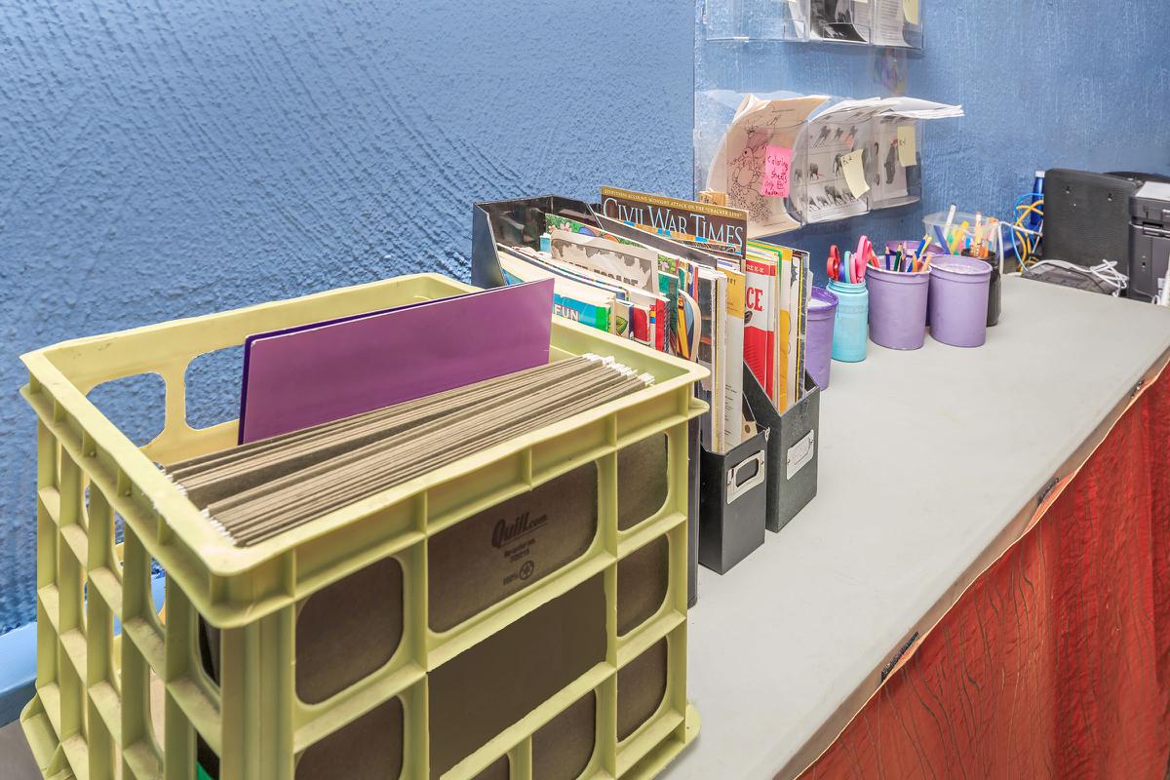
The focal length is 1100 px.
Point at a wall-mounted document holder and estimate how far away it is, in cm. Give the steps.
Position in the image: (809, 156)
Opposite edges: (695, 156), (961, 113)
Size in pixels = √((961 - 695)² + (156 - 113)²) = 269 px
Physical size ≈ 36.8 cm
Depth = focal length · physical size / size in pixels = 1100 · 36.8 / 269 = 150.5 cm
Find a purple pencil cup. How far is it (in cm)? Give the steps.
Position in the image: (820, 335)
Opposite edges: (818, 386), (821, 288)
Size in pixels = √((821 - 818)² + (386 - 288)²) = 98 px
Physical size ≈ 12.0 cm
Depth = focal length · physical size / size in pixels = 1100 · 12.0 / 98 = 134.7 cm
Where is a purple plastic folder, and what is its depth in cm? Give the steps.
Position in the image: (390, 357)
Opposite edges: (240, 399), (551, 315)
Size in pixels = √((551 - 240)² + (399 - 315)²) = 322 px
Physical size ≈ 22.2 cm
Depth = focal length · physical size / size in pixels = 1100 · 22.2 / 322 = 75.8 cm
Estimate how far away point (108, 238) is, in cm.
91.7
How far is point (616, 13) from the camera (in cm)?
122.3
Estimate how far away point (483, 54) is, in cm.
111.1
